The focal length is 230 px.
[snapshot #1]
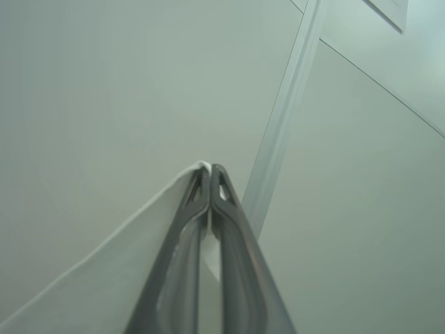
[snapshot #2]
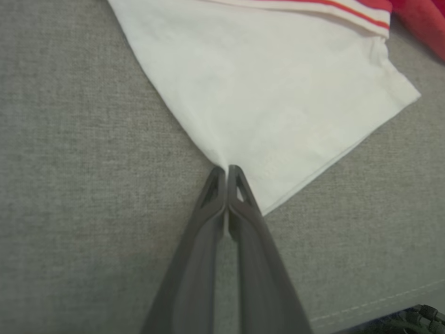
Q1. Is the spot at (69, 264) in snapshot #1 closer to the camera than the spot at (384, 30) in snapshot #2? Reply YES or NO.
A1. NO.

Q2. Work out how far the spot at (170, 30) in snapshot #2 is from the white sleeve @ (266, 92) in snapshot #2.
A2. Around 5.3 cm.

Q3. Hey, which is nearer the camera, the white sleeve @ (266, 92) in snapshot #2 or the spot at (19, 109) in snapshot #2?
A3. The spot at (19, 109) in snapshot #2.

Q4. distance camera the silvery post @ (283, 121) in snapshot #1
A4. Around 50.6 cm.

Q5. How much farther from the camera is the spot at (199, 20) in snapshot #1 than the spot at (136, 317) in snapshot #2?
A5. 33.1 cm.

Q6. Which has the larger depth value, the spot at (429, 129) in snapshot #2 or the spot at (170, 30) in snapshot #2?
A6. The spot at (429, 129) in snapshot #2.

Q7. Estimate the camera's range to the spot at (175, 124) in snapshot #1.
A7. Around 39.9 cm.

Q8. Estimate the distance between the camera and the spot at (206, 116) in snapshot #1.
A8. Around 42.8 cm.

